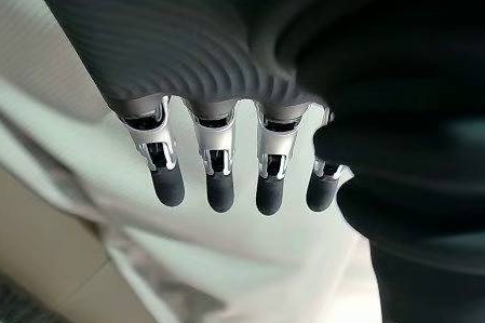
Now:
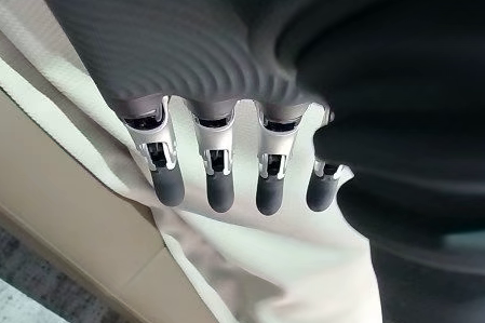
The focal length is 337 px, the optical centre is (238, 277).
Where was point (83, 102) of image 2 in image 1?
[22, 122]
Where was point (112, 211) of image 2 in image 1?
[55, 225]
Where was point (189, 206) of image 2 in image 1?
[132, 224]
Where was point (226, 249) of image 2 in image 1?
[169, 264]
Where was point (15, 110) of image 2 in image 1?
out of view
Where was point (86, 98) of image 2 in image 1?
[26, 119]
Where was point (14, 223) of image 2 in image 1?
out of view
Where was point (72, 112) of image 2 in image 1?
[12, 131]
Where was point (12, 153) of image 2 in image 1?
out of view
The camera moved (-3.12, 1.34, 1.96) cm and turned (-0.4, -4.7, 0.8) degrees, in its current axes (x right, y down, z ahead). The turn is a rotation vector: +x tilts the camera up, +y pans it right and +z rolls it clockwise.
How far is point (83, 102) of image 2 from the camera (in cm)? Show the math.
Same point in image 1: (22, 122)
Lens distortion: small
With the camera's turn undone = (22, 122) rotated by (0.4, 4.7, -0.8) degrees = (57, 129)
Parallax in y = 129 - 102 = 27 px
Pixels from centre = 129 - 277 = -148 px
Depth = (focal length * move down - pixels from centre * move ahead) / parallax = (337 * 1.34 - (-148) * 1.96) / 27 = (451.58 - (-290.08)) / 27 = 741.66 / 27 = 27.5 cm
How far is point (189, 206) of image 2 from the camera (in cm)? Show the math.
Same point in image 1: (132, 224)
Lens distortion: small
With the camera's turn undone = (132, 224) rotated by (0.4, 4.7, -0.8) degrees = (161, 224)
Parallax in x = 161 - 189 = -28 px
Pixels from centre = 161 - 238 = -77 px
Depth = (focal length * move right - pixels from centre * move ahead) / parallax = (337 * (-3.12) - (-77) * 1.96) / (-28) = (-1051.44 - (-150.92)) / (-28) = -900.52 / (-28) = 32.2 cm
